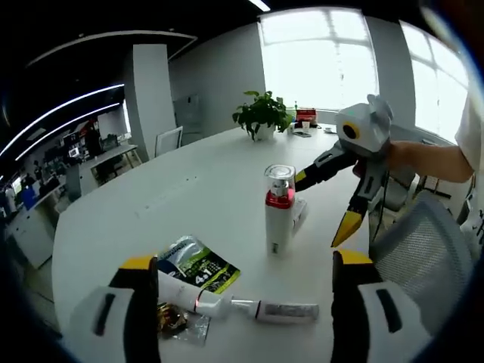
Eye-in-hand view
(1) If a background remover erased everything farther away than the nearer of the white bottle at 280,196 and the potted plant, would the white bottle at 280,196 be erased?
Options: no | yes
Solution: no
(2) If the image is revealed gradually from the bottom up, which of the potted plant or the white bottle at 280,196 appears first?
Options: the potted plant | the white bottle
Solution: the white bottle
